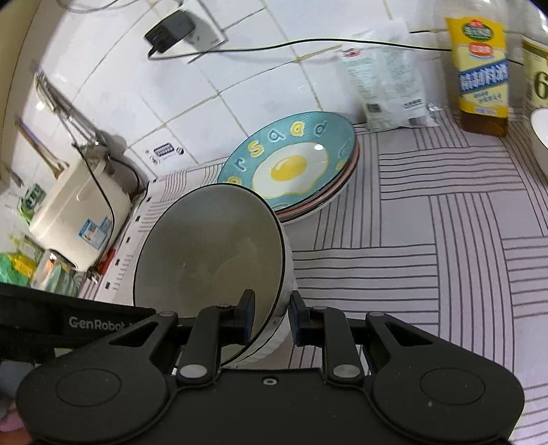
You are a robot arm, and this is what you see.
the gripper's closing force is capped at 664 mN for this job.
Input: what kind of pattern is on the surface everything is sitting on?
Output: a dark lattice pattern on a light background
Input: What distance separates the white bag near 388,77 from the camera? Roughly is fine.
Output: 27 cm or so.
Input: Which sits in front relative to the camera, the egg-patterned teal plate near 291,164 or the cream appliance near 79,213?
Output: That would be the egg-patterned teal plate.
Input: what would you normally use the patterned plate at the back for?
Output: it's normally used for serving or eating food.
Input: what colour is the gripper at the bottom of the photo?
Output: the gripper is black.
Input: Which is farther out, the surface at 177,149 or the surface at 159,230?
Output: The surface at 177,149 is farther.
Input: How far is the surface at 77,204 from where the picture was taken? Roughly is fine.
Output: Looks like 45 cm.
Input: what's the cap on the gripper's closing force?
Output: 664 mN
